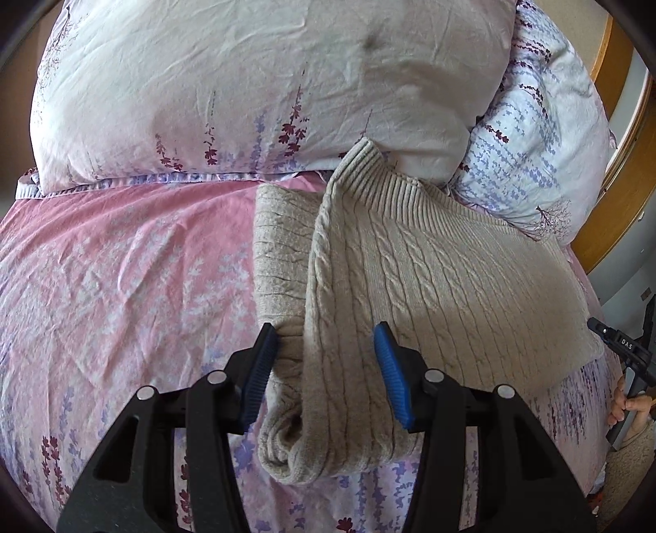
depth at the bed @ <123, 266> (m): 0.13
